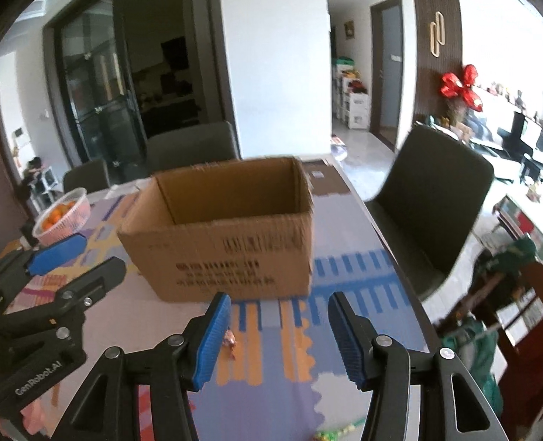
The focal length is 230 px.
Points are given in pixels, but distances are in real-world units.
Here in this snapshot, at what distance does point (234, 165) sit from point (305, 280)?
0.195 m

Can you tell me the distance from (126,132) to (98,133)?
1.035 feet

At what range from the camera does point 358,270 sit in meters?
0.339

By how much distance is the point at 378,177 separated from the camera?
6.708 feet

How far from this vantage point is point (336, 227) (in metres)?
0.423

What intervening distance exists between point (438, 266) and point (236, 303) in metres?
0.614

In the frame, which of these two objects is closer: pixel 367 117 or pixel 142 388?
pixel 142 388

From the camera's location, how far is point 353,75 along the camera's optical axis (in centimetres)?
303.8

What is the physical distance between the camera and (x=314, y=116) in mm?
1325

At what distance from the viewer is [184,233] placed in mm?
223

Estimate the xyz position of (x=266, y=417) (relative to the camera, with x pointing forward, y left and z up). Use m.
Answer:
(0.185, 0.008, -0.220)

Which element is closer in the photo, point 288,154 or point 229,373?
point 229,373

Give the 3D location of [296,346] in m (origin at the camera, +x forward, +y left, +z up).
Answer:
(0.256, -0.031, -0.159)

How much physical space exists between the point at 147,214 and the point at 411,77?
2649mm

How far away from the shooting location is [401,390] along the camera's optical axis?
0.043m

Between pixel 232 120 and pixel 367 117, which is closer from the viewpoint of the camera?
pixel 232 120

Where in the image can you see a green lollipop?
(332,439)

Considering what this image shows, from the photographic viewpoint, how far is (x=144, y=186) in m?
0.669
